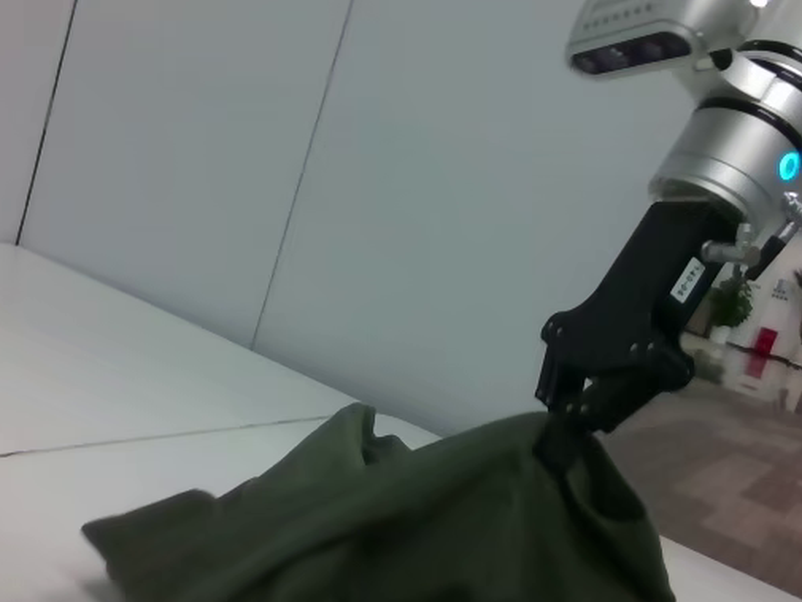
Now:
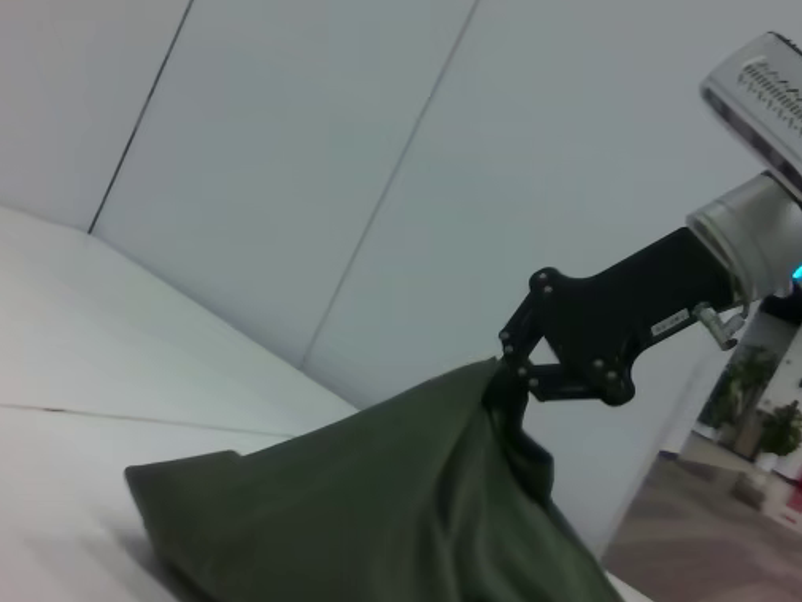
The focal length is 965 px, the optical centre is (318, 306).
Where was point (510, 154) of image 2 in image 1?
[422, 105]
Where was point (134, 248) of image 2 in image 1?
[64, 252]
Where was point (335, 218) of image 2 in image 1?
[261, 193]
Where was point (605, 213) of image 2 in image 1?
[524, 151]
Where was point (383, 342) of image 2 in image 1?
[328, 309]
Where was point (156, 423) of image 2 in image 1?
[112, 445]
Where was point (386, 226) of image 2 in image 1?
[313, 194]
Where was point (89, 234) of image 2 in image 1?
[17, 245]
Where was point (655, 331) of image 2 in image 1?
moved
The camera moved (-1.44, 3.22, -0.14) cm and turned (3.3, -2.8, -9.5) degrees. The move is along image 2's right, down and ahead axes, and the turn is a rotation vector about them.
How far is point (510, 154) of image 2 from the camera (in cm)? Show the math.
Same point in image 1: (422, 105)
Lens distortion: small
Without the rotation = (422, 105) rotated by (-3.3, 2.8, 9.5) degrees = (496, 185)
Disparity in y = 185 - 154 = 31 px
Pixels from centre = 185 - 306 = -121 px
Depth = (focal length * move down - pixels from centre * move ahead) / disparity = (965 * 3.22 - (-121) * (-0.14)) / 31 = (3107.3 - 16.94) / 31 = 3090.36 / 31 = 99.7 cm
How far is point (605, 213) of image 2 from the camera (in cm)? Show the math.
Same point in image 1: (524, 151)
Lens distortion: small
Without the rotation = (524, 151) rotated by (-3.3, 2.8, 9.5) degrees = (591, 246)
Disparity in y = 246 - 213 = 33 px
Pixels from centre = 246 - 306 = -60 px
Depth = (focal length * move down - pixels from centre * move ahead) / disparity = (965 * 3.22 - (-60) * (-0.14)) / 33 = (3107.3 - 8.4) / 33 = 3098.9 / 33 = 93.9 cm
